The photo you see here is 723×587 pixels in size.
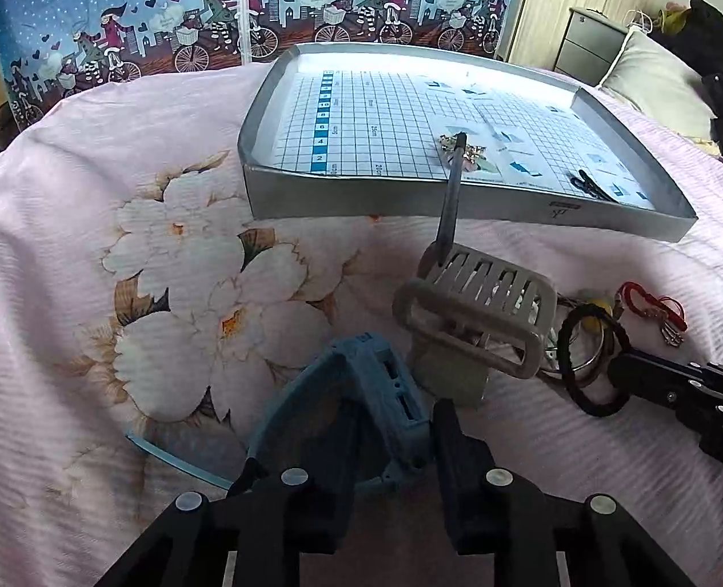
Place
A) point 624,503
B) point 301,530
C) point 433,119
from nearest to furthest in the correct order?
1. point 301,530
2. point 624,503
3. point 433,119

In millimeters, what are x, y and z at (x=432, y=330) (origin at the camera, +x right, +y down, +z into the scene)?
(28, 15, 138)

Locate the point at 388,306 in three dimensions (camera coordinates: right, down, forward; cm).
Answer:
(1.2, 0.6, 16.2)

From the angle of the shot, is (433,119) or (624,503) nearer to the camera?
(624,503)

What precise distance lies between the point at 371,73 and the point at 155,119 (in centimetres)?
21.9

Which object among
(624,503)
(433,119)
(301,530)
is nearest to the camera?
(301,530)

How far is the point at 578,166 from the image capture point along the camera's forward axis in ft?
0.837

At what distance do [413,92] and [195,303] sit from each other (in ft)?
0.892

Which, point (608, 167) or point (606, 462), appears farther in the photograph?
point (608, 167)

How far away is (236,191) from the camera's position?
0.655 ft

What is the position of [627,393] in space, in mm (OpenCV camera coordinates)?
(133, 49, 134)

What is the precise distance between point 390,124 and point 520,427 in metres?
0.229

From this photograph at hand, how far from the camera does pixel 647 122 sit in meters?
0.324

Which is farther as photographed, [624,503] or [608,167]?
[608,167]

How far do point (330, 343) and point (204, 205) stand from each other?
0.117m

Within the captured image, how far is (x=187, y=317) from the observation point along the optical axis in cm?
14.4

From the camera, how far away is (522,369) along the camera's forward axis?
4.76 inches

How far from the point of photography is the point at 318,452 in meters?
0.089

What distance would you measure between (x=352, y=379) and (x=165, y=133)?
0.263 meters

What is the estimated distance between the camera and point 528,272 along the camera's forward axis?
125 mm

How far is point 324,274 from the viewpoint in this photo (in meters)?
0.169

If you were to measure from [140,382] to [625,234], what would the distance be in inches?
11.99

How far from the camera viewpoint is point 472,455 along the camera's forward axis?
3.27 inches
